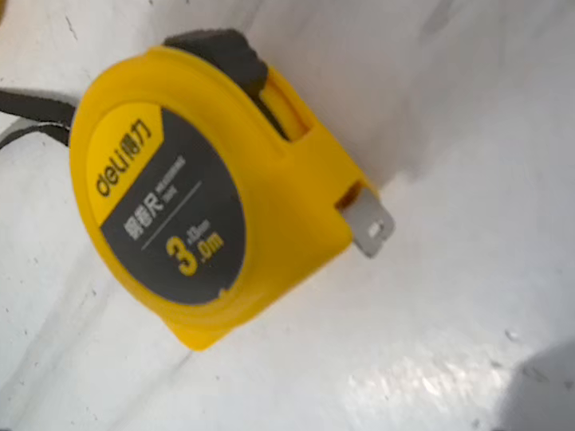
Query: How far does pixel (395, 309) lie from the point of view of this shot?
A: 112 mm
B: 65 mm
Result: A
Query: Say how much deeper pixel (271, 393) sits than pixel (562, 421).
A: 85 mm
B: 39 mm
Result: B
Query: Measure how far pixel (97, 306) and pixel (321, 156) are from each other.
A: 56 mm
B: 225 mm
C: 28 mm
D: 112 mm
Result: D
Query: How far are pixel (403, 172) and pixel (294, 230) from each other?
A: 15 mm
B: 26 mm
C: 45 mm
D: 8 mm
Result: B
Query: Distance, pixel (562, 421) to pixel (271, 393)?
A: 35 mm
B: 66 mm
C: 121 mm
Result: B
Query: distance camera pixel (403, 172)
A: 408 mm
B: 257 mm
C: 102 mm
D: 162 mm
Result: C
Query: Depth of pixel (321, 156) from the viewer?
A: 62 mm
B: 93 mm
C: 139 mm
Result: B
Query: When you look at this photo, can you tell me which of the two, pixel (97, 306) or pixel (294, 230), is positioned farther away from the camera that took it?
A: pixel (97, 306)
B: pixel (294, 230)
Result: A
